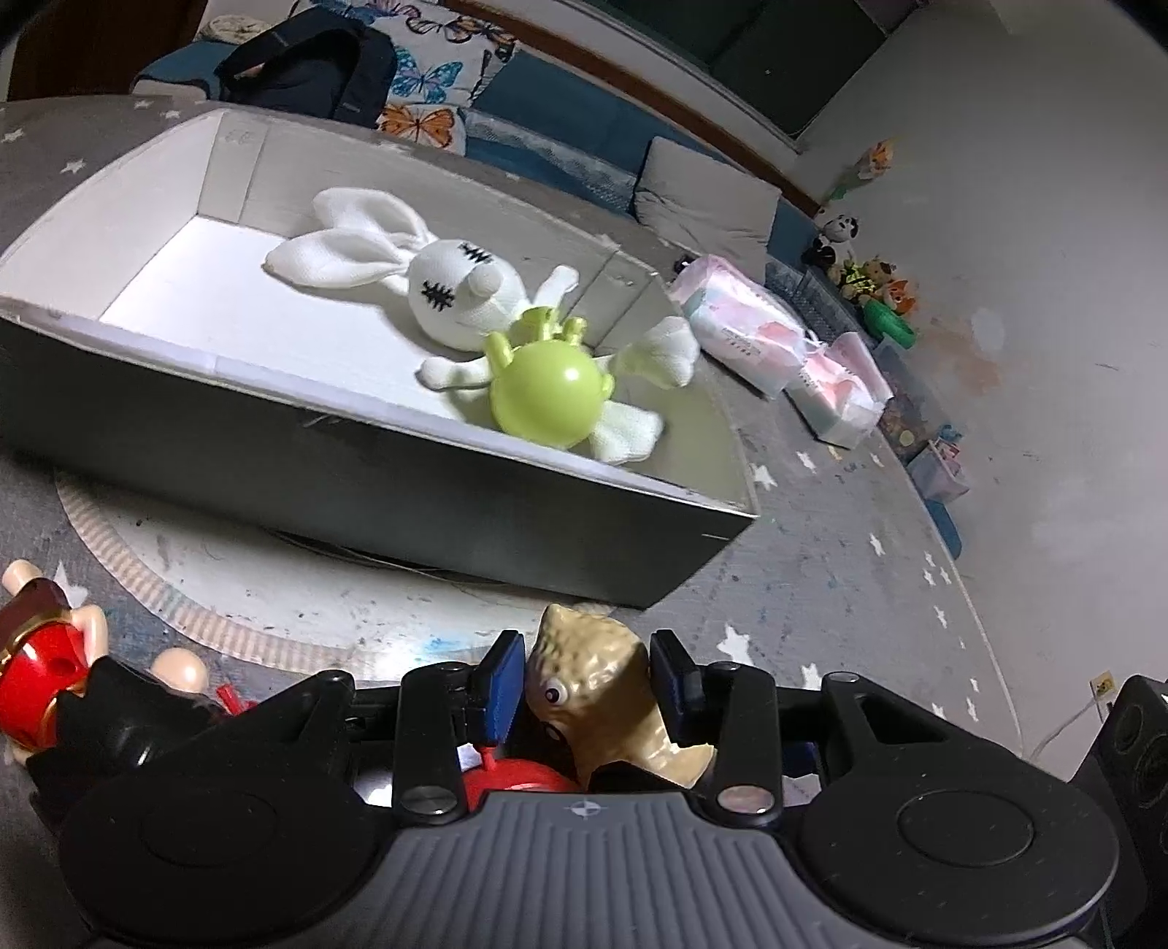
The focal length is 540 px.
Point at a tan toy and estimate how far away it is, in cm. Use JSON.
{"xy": [585, 663], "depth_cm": 15.4}
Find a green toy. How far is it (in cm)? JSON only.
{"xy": [549, 393], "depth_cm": 21.8}
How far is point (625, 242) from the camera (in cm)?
51.7
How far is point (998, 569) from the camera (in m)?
1.60
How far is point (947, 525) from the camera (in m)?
1.71
